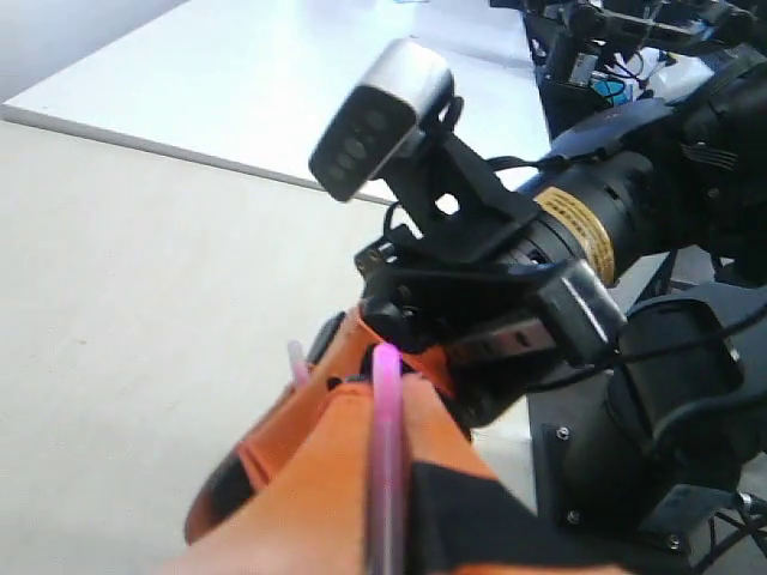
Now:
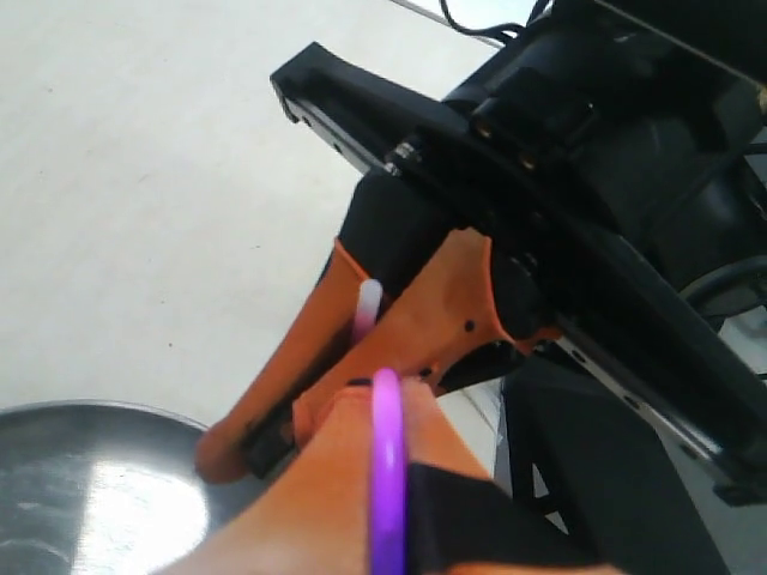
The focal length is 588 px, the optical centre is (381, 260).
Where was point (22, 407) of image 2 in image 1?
out of view
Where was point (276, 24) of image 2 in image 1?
[278, 238]
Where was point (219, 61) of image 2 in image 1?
[231, 281]
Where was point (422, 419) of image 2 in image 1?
on the gripper
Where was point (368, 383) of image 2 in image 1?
on the gripper
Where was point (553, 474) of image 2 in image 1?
out of view
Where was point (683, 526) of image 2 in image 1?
out of view
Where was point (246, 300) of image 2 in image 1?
hidden
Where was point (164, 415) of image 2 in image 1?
out of view
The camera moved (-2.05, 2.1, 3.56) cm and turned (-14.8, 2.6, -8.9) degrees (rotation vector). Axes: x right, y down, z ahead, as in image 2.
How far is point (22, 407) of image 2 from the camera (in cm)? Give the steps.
In image 1: out of view, so can't triangulate
Estimated depth ≈ 28.5 cm
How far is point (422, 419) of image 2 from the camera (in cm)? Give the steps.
In image 1: it moves with the camera, so can't triangulate
Estimated depth ≈ 9.6 cm
